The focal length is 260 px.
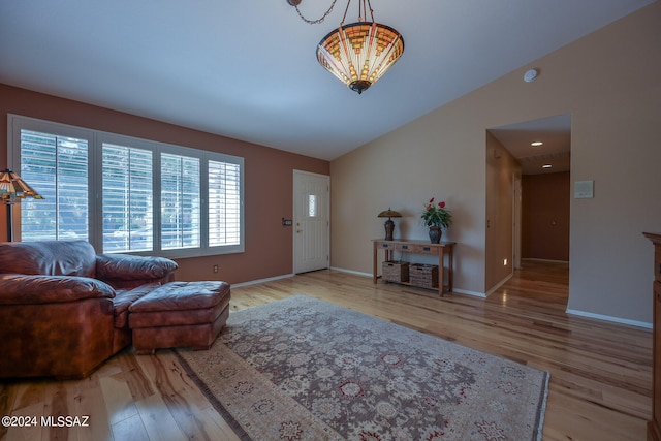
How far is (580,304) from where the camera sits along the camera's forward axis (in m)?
3.12

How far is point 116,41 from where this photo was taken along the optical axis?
7.42 feet

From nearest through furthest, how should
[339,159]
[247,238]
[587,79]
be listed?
[587,79] < [247,238] < [339,159]

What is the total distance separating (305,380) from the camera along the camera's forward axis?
1.85 m

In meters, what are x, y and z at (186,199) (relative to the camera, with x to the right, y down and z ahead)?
(-2.05, -0.29, 3.75)

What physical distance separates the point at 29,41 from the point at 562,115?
5.39m

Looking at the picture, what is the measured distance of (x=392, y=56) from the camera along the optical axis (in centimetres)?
172

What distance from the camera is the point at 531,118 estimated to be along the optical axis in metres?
3.38

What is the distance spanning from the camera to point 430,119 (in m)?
4.29

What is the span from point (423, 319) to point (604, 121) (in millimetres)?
3019

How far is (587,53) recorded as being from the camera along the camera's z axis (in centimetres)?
300

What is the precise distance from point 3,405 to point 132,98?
115 inches

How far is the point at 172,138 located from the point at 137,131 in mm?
405

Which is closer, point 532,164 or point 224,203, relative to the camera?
point 224,203

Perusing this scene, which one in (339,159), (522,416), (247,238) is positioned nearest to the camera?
(522,416)

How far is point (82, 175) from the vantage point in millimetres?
2932

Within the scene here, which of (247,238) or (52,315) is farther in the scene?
(247,238)

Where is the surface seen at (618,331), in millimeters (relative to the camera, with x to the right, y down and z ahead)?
(2939, 1129, 2691)

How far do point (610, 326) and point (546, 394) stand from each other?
190 centimetres

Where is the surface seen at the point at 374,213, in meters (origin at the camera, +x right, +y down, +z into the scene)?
(0.85, -0.14, 5.10)

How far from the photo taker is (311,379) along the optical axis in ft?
6.11

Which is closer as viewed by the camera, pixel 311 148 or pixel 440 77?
pixel 440 77

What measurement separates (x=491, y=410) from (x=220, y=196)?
3.98m
